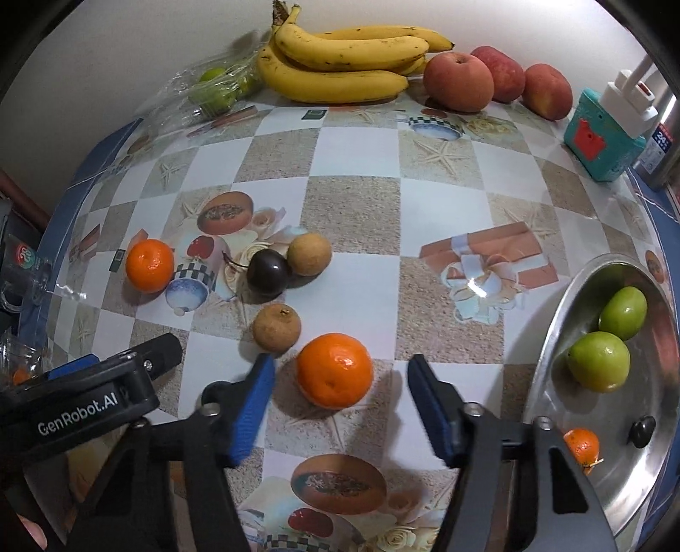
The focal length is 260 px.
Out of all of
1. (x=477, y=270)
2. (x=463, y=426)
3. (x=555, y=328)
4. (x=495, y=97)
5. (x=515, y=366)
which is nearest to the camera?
(x=463, y=426)

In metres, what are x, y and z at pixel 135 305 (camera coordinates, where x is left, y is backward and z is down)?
(0.171, -0.171, 0.011)

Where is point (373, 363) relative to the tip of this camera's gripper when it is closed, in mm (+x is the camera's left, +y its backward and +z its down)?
(-18, -8, 3)

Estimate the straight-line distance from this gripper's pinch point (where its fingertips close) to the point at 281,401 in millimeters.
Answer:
43

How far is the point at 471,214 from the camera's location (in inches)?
6.19

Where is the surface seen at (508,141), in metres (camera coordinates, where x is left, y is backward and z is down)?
(-0.163, -0.179, -0.144)

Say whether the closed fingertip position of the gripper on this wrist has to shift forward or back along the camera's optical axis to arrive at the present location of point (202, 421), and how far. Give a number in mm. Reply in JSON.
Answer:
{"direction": "back", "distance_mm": 62}

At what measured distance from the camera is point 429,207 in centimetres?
16.2

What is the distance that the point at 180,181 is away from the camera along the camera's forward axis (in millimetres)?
208

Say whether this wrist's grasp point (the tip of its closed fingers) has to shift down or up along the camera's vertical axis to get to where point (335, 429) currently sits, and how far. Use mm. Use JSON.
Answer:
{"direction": "down", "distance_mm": 38}

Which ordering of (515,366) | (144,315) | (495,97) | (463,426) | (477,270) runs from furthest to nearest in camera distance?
(495,97), (144,315), (477,270), (515,366), (463,426)

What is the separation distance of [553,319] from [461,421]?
8.2cm

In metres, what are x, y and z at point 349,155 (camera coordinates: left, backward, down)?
(-0.008, -0.184, -0.107)

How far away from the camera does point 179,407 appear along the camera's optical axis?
139 millimetres

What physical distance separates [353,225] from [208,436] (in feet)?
0.47

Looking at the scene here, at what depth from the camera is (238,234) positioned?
17.6 cm

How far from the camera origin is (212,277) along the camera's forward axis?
0.549 feet

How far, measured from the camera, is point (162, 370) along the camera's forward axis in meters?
0.11

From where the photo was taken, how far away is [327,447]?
12.4 cm

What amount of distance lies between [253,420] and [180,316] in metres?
0.12

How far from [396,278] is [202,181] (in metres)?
0.19

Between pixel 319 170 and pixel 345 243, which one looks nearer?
pixel 345 243

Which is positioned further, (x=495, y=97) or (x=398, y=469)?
(x=495, y=97)

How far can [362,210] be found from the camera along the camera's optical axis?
16.7 centimetres

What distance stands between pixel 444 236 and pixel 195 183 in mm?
218

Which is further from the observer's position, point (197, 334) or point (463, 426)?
point (197, 334)

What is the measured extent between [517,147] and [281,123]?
229mm
